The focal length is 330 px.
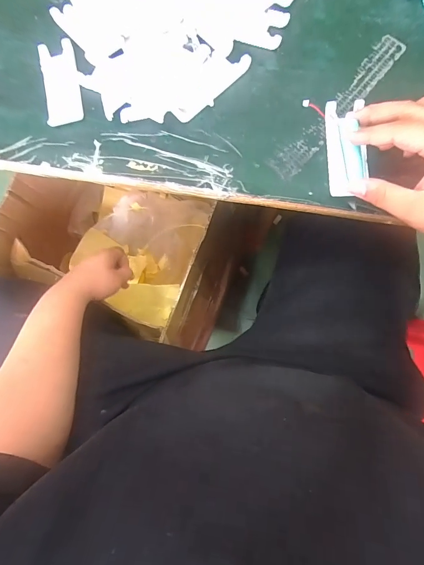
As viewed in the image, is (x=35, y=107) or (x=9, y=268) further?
(x=9, y=268)

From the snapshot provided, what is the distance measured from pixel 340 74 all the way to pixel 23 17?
0.382 meters

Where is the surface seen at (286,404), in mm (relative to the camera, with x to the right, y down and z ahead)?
(73, 119, 323)

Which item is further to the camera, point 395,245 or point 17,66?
point 395,245

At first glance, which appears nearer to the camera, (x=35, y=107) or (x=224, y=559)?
(x=224, y=559)

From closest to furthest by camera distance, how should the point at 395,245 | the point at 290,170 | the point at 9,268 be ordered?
the point at 290,170, the point at 395,245, the point at 9,268

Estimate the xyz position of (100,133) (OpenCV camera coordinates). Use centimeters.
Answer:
(-13.0, -17.3, 38.5)

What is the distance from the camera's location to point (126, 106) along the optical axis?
0.369m

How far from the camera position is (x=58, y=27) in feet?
1.294

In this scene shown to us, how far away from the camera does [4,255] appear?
640 millimetres

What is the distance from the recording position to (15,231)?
648 millimetres

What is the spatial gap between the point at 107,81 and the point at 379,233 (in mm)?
401

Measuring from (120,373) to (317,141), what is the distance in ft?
1.259

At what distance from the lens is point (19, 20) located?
400 mm

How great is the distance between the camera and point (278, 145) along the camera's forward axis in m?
0.366

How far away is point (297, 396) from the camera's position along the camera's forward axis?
333 mm

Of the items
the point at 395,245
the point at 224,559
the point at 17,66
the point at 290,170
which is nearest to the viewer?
the point at 224,559

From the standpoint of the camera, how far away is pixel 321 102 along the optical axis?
370mm

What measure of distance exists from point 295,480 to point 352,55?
43.3cm

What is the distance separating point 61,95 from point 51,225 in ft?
1.330

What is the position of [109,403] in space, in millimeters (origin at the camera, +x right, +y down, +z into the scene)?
(-135, 159, 437)

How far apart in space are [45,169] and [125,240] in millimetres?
404

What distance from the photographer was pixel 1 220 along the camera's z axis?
602 millimetres
